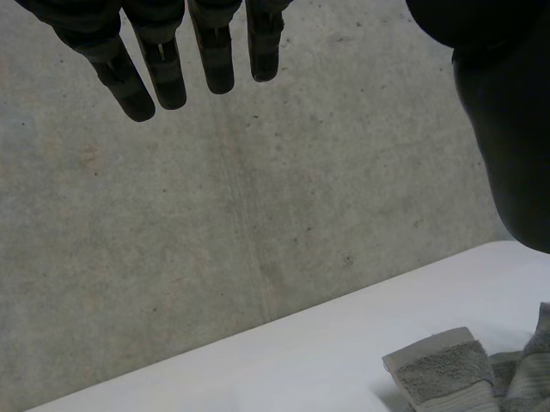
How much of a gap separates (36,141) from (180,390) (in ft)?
1.607

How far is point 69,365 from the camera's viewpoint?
1.968ft

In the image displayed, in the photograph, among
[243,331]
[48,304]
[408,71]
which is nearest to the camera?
[48,304]

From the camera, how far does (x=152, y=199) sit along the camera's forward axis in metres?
0.641

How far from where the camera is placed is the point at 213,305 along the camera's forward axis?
67.6 centimetres

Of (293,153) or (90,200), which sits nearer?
(90,200)

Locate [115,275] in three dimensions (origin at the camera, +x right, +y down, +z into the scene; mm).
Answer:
(-297, 125, 623)

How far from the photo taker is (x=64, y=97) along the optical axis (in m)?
0.596

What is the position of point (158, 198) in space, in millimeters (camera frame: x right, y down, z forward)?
(-224, -19, 644)

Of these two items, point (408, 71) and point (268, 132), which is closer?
point (268, 132)

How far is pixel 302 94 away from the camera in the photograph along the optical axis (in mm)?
730

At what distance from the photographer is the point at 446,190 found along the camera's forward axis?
2.770 ft

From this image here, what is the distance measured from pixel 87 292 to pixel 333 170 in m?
0.548

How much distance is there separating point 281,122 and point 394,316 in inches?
17.48

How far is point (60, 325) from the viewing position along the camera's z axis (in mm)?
596

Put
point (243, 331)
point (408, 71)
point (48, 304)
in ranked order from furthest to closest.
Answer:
point (408, 71)
point (243, 331)
point (48, 304)

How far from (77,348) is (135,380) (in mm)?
122

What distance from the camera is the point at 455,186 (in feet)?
2.797

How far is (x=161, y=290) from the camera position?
64.7 cm

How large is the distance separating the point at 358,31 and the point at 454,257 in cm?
59.0

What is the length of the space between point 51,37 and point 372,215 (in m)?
0.723

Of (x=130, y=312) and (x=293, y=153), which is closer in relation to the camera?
(x=130, y=312)

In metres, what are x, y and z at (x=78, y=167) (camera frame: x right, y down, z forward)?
(-0.355, -0.074, 0.604)
